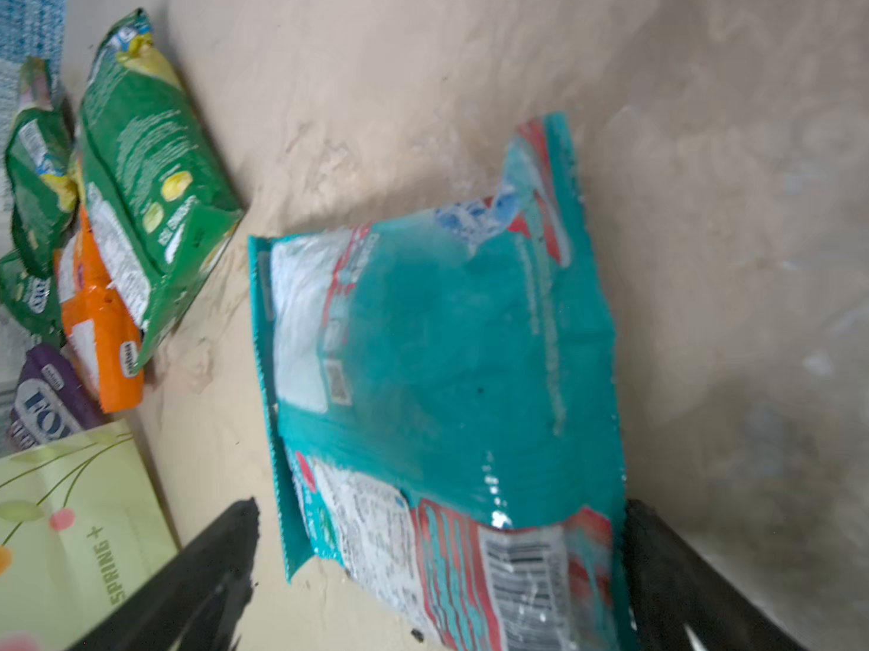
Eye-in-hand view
<question>hmm, the purple packet at (54, 408)... left of my hand or right?</question>
<answer>left</answer>
<question>How much should the claw move across and up or down to aim at the green packet at (38, 149)?</question>
<answer>left 33.0 centimeters, up 4.2 centimeters</answer>
<question>How big is the sideways gap from the hand to the orange snack, and which way?</question>
<answer>left 22.9 centimeters</answer>
